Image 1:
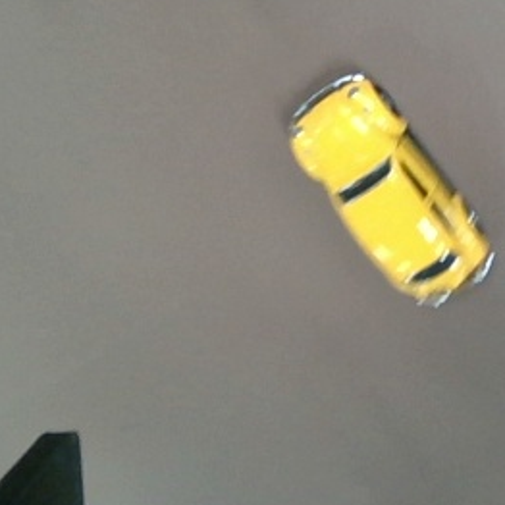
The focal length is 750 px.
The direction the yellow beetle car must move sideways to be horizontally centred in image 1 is left.
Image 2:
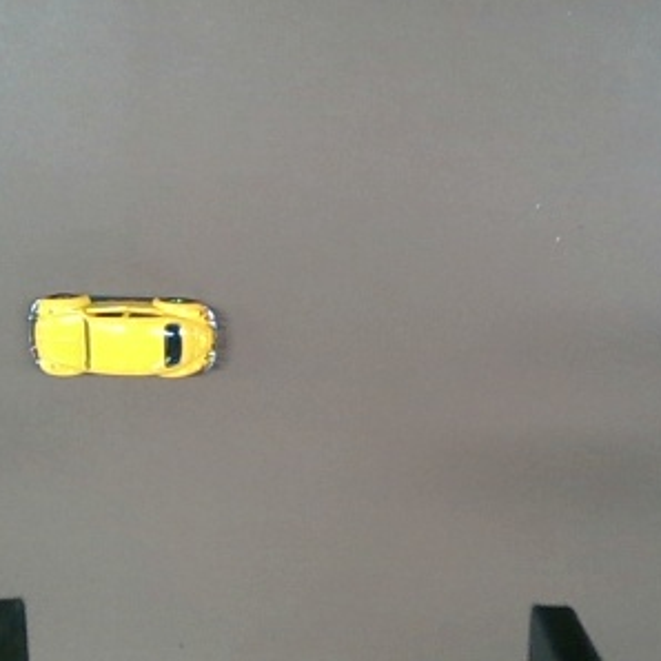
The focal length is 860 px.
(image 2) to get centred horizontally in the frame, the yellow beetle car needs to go right.
